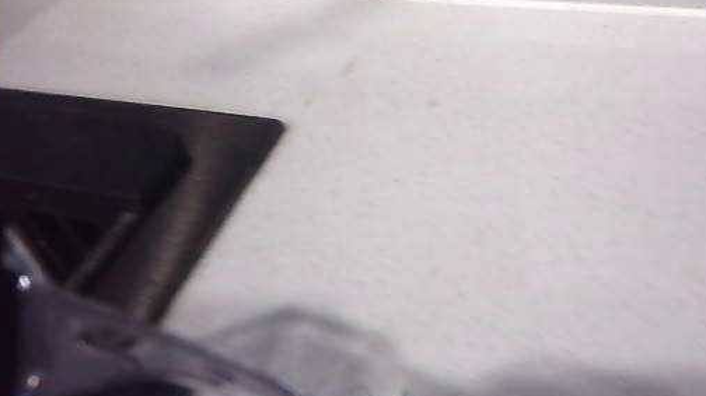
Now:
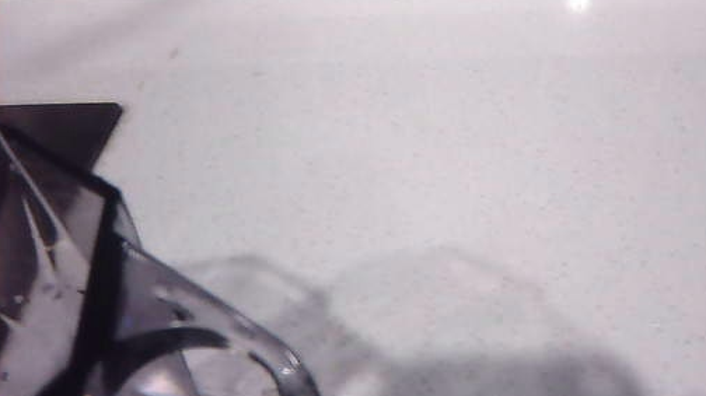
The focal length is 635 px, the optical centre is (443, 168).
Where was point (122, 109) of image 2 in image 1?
[284, 128]
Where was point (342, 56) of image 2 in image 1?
[531, 93]
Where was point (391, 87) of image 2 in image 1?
[587, 141]
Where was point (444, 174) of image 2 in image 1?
[648, 275]
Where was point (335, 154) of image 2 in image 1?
[509, 222]
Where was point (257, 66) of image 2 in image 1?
[432, 94]
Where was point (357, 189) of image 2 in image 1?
[532, 276]
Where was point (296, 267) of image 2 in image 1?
[444, 374]
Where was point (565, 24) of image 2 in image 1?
out of view
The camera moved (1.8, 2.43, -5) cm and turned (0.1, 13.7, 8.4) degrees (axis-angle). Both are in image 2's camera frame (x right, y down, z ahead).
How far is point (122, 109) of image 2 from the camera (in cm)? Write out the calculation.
In image 1: (284, 128)
Lens distortion: small
Without the rotation = (284, 128) rotated by (-0.1, -13.7, -8.4) degrees = (105, 163)
Shift in y = 163 − 109 = 54 px
Pixels from centre = 163 − 168 = -5 px
Depth = (focal length × move down − pixels from centre × move ahead) ÷ shift = (635 × 2.43 − (-5) × (-5)) ÷ 54 = (1543.05 − 25) ÷ 54 = 1518.05 ÷ 54 = 28.1 cm
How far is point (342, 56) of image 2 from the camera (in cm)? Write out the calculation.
In image 1: (531, 93)
Lens distortion: small
Without the rotation = (531, 93) rotated by (-0.1, -13.7, -8.4) degrees = (367, 93)
Shift in y = 93 − 56 = 37 px
Pixels from centre = 93 − 168 = -75 px
Depth = (focal length × move down − pixels from centre × move ahead) ÷ shift = (635 × 2.43 − (-75) × (-5)) ÷ 37 = (1543.05 − 375) ÷ 37 = 1168.05 ÷ 37 = 31.6 cm
